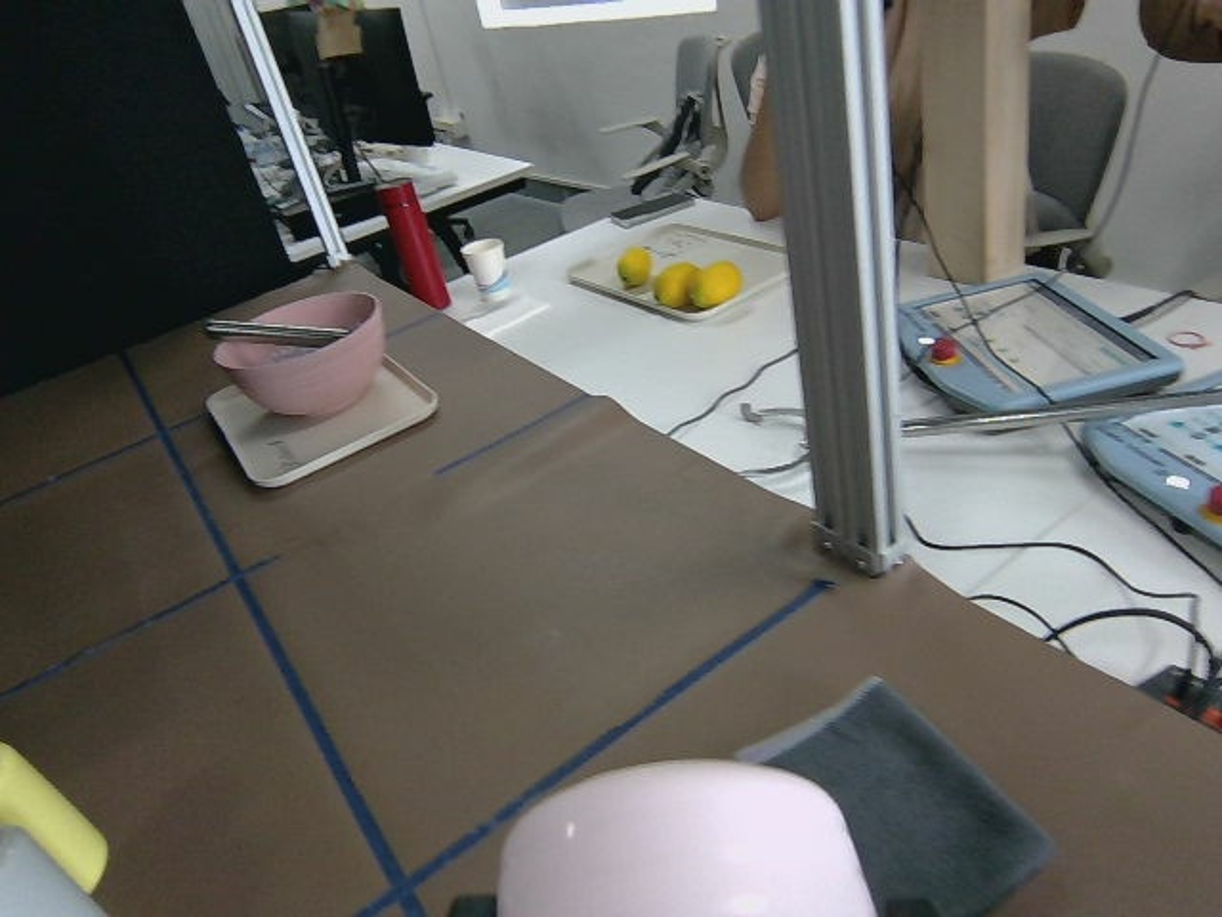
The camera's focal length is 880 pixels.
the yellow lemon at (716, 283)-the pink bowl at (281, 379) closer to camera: the pink bowl
